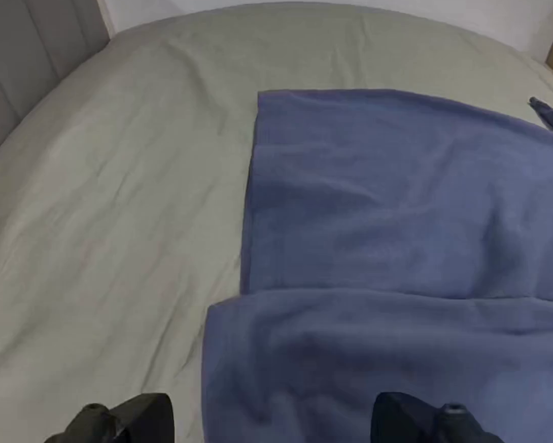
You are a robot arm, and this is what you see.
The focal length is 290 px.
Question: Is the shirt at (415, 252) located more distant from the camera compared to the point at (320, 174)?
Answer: no

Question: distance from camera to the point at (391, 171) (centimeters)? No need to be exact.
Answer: I'd estimate 22 centimeters.

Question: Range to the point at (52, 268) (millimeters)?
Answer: Somewhere near 175 millimeters.

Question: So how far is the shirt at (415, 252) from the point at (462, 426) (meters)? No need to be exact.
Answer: Around 0.13 meters.

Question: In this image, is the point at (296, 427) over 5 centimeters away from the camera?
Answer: yes

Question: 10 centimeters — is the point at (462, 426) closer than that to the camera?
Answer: yes

